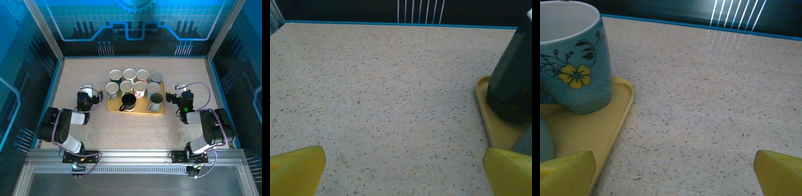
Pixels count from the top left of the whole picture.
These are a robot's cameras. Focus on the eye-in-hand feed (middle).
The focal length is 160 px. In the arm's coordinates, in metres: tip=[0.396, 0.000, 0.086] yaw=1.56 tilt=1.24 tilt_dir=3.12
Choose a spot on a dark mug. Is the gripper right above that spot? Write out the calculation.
Dark mug: at (511, 82)
Going straight down, the gripper lands at: (399, 190)
Error right in the image: about 0.113 m
Error up in the image: about 0.086 m
Image right, in the arm's axes = (cos(yaw), sin(yaw)) = (cos(1.56), sin(1.56)) = (0.011, 1.000)
Image up, in the arm's axes = (-sin(yaw), cos(yaw)) = (-1.000, 0.011)
Move = error right * image right + error up * image up = 0.113 * (0.011, 1.000) + 0.086 * (-1.000, 0.011) = (-0.085, 0.114) m
Target = tip + move = (0.396, 0.000) + (-0.085, 0.114) = (0.311, 0.114) m
Distance to move = sqrt((-0.085)^2 + 0.114^2) = 0.142 m
Lined up (within 0.02 m)? 0.142 >= 0.02, so no
